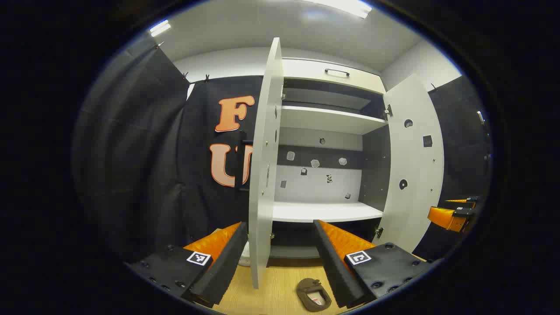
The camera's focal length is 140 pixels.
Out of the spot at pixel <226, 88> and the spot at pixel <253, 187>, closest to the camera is the spot at pixel <253, 187>.
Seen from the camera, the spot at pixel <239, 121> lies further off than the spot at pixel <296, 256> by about four hundred sixty-five millimetres.
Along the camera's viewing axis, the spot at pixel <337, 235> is one hundred five millimetres out.
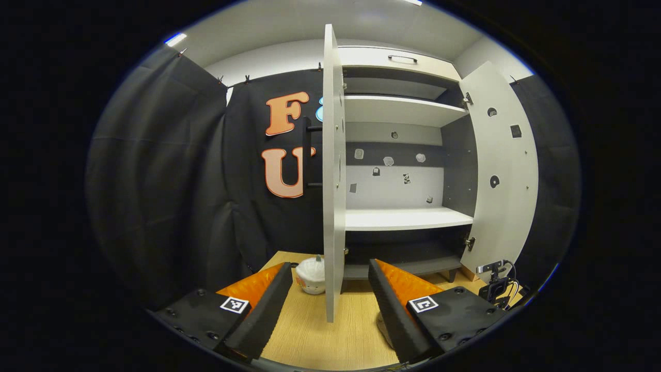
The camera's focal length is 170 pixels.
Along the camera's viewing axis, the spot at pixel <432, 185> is seven hundred thirty-eight millimetres out.
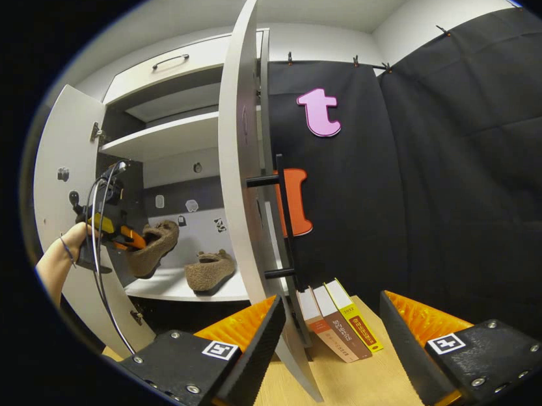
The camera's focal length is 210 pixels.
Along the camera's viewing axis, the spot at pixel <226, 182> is one hundred sixty-two millimetres out.
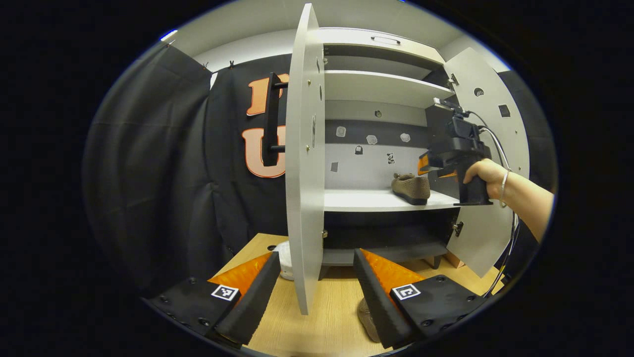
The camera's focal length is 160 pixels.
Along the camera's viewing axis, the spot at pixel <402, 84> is four hundred twelve millimetres out.
